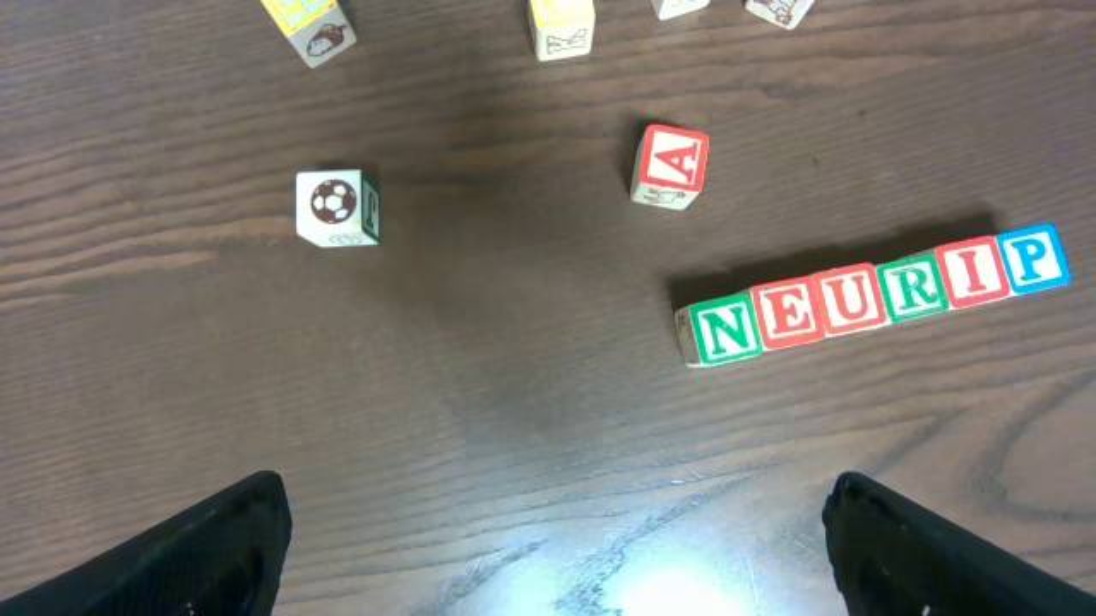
How broad is the cube at (1036, 266) (cm)? Leave out the unit.
2.9
How broad is the block at (672, 156) (cm)? Leave out the unit.
3.3
depth from camera for the cube at (1036, 266)
[cm] Leave out the unit.
25.7
